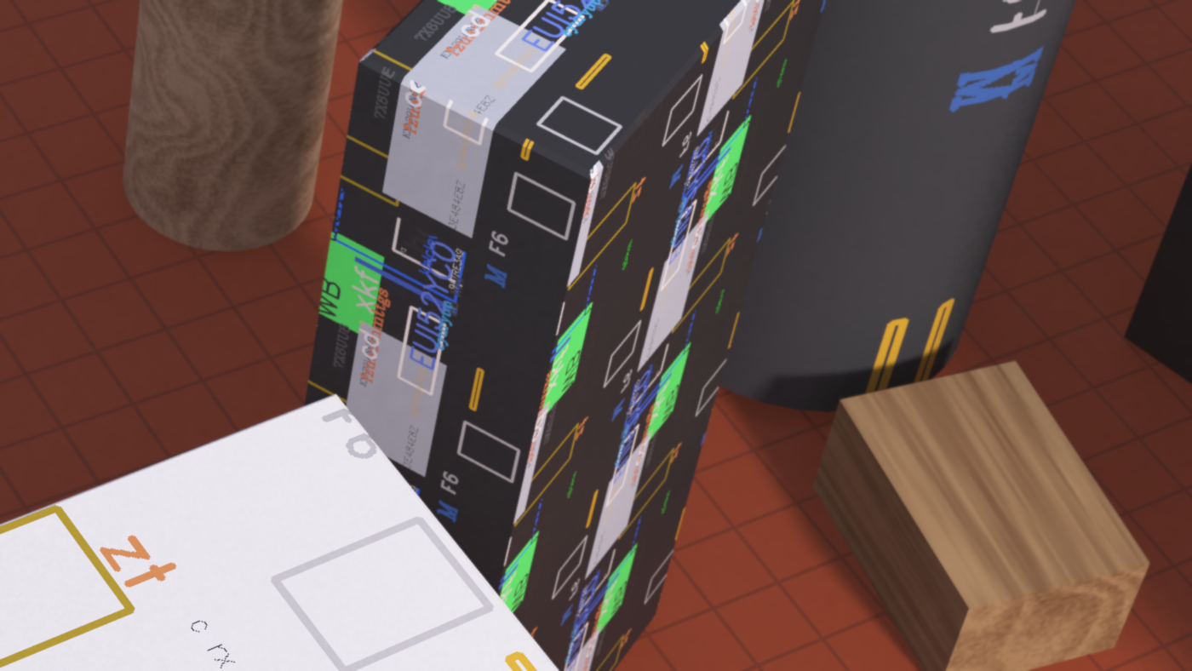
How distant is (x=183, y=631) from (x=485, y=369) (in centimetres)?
14.2

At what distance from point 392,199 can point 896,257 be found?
0.191m

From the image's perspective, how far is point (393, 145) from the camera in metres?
0.507

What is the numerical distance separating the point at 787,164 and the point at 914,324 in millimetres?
52

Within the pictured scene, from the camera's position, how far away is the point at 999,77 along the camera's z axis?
0.657 metres

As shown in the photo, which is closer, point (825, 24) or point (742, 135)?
point (742, 135)

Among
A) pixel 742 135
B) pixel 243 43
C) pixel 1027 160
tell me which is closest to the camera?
pixel 742 135

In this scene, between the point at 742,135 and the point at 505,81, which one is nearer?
the point at 505,81

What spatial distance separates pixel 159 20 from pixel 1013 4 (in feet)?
0.544

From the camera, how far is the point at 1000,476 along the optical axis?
68.2cm

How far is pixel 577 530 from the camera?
1.916 feet

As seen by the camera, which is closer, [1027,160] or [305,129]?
[305,129]

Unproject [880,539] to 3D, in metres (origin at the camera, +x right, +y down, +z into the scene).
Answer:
(0.054, 0.039, 0.684)

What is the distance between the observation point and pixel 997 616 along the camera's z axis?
0.663 m

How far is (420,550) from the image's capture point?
403 mm

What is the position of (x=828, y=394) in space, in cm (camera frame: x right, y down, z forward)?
(4.6, 1.2, 71.0)

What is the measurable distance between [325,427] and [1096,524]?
29.3 centimetres

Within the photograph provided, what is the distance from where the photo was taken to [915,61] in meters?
0.647

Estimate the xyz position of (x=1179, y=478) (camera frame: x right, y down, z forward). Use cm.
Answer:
(11.8, 2.9, 72.5)

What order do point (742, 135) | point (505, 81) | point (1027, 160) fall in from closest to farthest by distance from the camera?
point (505, 81) → point (742, 135) → point (1027, 160)

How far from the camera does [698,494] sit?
2.298 ft

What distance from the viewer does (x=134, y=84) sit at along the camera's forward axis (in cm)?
71.1

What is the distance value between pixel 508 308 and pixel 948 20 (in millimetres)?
155
